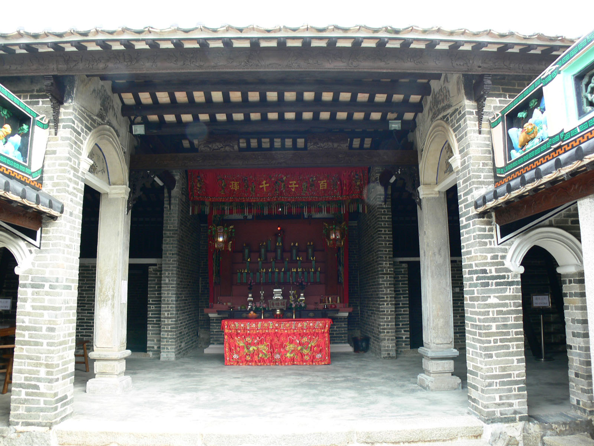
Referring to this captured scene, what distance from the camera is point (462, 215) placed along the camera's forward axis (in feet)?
18.0

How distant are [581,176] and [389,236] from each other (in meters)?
6.22

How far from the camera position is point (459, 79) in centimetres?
552

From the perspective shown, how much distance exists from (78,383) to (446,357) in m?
5.79

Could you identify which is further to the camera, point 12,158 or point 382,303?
point 382,303

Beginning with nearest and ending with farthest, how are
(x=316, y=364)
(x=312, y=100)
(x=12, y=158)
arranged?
(x=12, y=158) < (x=312, y=100) < (x=316, y=364)

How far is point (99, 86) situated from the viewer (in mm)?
5957

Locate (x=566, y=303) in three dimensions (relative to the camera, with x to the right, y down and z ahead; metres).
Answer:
(3.20, 0.95, 5.23)

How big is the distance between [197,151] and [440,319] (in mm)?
5366

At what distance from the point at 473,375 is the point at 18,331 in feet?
16.9

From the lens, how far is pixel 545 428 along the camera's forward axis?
15.5 feet

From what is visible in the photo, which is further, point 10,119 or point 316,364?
point 316,364

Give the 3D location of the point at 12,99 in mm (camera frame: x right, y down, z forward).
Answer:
(-2938, -1280, 4562)

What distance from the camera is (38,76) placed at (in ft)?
17.5

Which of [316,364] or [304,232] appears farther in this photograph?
[304,232]

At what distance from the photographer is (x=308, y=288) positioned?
11.6 meters

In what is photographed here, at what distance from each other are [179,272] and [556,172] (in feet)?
26.2

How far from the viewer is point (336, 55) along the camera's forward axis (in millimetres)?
5000

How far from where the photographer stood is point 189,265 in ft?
35.0

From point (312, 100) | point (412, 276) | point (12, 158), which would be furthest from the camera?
point (412, 276)

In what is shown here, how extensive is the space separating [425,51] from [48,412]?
18.9ft

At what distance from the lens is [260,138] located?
8.14 meters

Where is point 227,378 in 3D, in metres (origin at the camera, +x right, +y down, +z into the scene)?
(-1.20, 2.65, 7.54)
